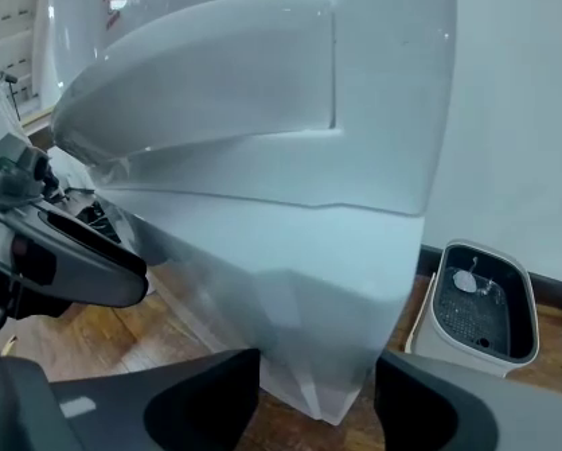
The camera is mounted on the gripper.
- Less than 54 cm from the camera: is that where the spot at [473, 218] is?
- Yep.
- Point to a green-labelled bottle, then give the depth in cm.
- I can't tell, because I don't see any green-labelled bottle.
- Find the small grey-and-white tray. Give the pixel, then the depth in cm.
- [484, 306], 22.0 cm
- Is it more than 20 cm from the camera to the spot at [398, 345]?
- Yep.
